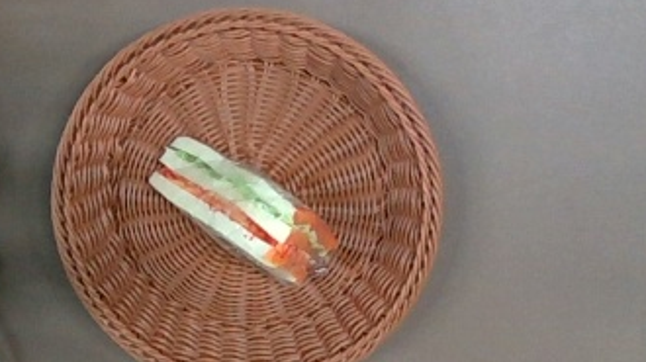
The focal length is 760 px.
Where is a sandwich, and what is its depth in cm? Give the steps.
Location: (245, 210)
Edge pixels: (222, 240), (266, 178)
Apparent size = sqrt((266 - 222)**2 + (240 - 178)**2) = 76 px
Real size ~ 5.3 cm
Depth = focal length * real size / apparent size = 760 * 5.3 / 76 = 53.0 cm
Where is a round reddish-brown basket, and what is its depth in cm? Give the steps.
Location: (224, 361)
Edge pixels: (51, 200), (441, 200)
Apparent size = 441 - 51 = 390 px
Real size ~ 29.7 cm
Depth = focal length * real size / apparent size = 760 * 29.7 / 390 = 57.9 cm
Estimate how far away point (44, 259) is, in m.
0.64
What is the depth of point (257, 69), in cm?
59.4
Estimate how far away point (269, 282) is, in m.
0.62
